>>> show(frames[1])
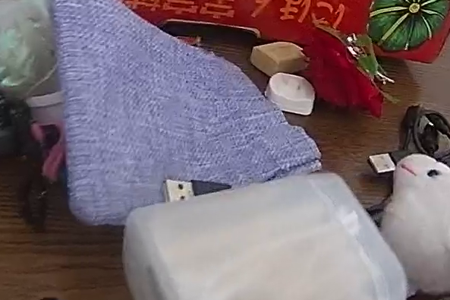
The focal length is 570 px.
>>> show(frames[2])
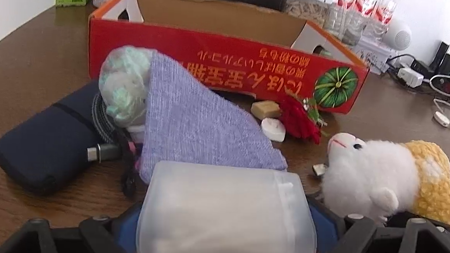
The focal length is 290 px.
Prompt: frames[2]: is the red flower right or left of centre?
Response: right

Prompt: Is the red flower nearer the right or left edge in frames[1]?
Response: right

